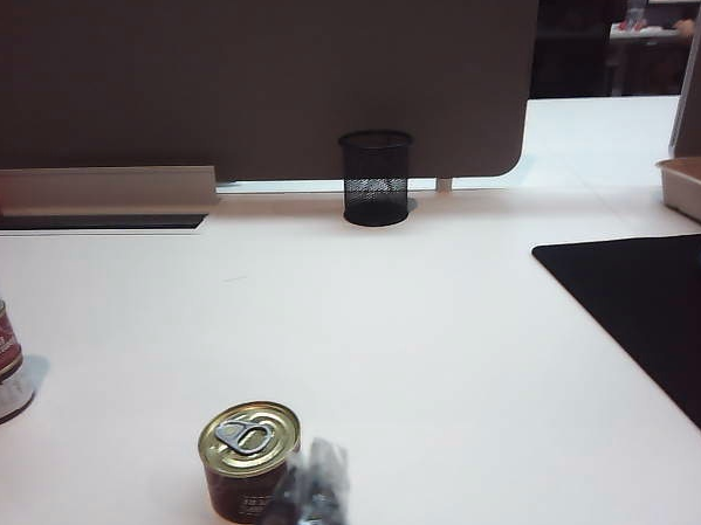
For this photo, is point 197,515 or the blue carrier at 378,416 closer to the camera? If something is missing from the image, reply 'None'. None
Where in the image do you see a black mat, and how far from the camera (in centimetres)? If something is missing from the image, reply 'None'. 641,304, 45.9 centimetres
